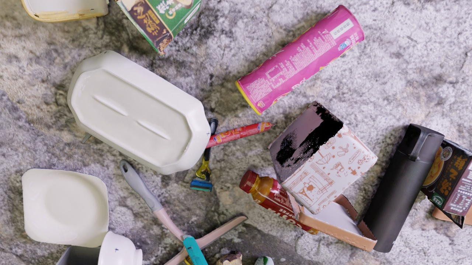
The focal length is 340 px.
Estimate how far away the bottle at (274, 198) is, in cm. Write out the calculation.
Opposite edges: (239, 184), (318, 231)
Real span parallel to the image plane ≈ 17.6 cm
Span in pixels = √((318 − 239)² + (231 − 184)²) = 92 px
Distance = focal length × real span ÷ span in pixels = 340 × 17.6 ÷ 92 = 65.0 cm
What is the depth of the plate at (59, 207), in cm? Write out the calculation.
Opposite edges: (23, 207), (108, 207)
Real span parallel to the image plane ≈ 16.6 cm
Span in pixels = 108 − 23 = 85 px
Distance = focal length × real span ÷ span in pixels = 340 × 16.6 ÷ 85 = 66.4 cm
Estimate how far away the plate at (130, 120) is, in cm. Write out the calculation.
Opposite edges: (72, 75), (203, 150)
Real span parallel to the image plane ≈ 25.9 cm
Span in pixels = √((203 − 72)² + (150 − 75)²) = 151 px
Distance = focal length × real span ÷ span in pixels = 340 × 25.9 ÷ 151 = 58.3 cm
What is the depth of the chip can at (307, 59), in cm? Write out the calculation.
Opposite edges: (245, 99), (355, 18)
Real span parallel to the image plane ≈ 22.8 cm
Span in pixels = √((355 − 245)² + (99 − 18)²) = 137 px
Distance = focal length × real span ÷ span in pixels = 340 × 22.8 ÷ 137 = 56.6 cm
